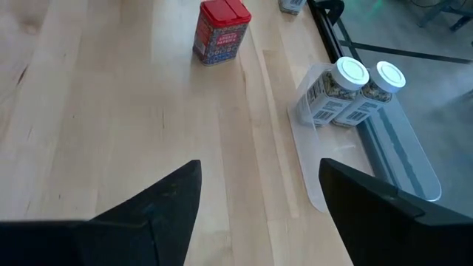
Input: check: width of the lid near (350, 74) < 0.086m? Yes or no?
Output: yes
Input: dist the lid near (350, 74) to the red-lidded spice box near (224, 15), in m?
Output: 0.176m
